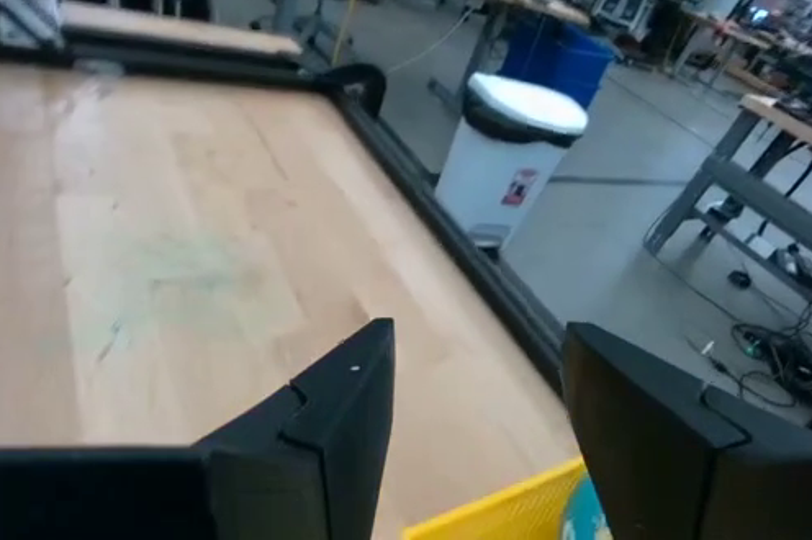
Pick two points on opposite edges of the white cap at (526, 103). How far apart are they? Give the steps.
Actual size ~ 43.5 cm
Endpoints: (470, 87), (587, 120)
Apparent size = sqrt((587 - 470)**2 + (120 - 87)**2) = 122 px
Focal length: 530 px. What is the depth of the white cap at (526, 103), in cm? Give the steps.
Distance from the camera = focal length * actual size / apparent size = 530 * 43.5 / 122 = 189.0 cm
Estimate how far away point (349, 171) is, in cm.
56.2
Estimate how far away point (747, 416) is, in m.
0.065
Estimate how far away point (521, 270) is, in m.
2.122
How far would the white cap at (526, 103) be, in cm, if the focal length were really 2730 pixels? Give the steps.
Distance from the camera = focal length * actual size / apparent size = 2730 * 43.5 / 122 = 973.4 cm
